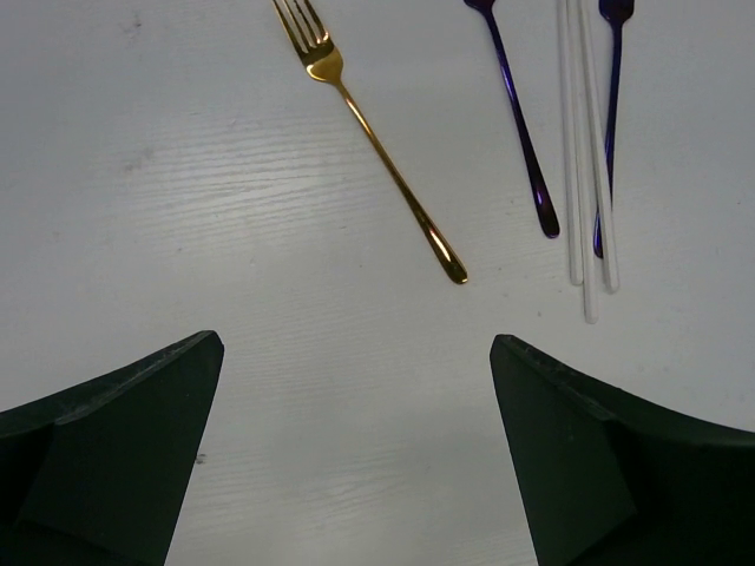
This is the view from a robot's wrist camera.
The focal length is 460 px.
Input: Depth estimate for the dark purple utensil at pixel column 546, row 212, please. (Unit: millimeters) A rough figure will do.
Output: Around 296mm
Input: Depth estimate for the gold utensil at pixel column 321, row 58, please. (Unit: millimeters) A rough figure will do.
Output: Around 290mm
Input: Depth estimate for the gold handle at pixel column 450, row 260, please. (Unit: millimeters) A rough figure will do.
Output: Around 293mm
Input: In this wrist-cam shot, is the dark purple utensil at pixel column 546, row 212 right of the fingers?
Output: Yes
Input: Lateral offset direction of the gold handle at pixel column 450, row 260 relative to the TCP: left or right?
Output: Right
Input: Is the gold utensil at pixel column 321, row 58 leftward or rightward of the gripper?
Output: Left
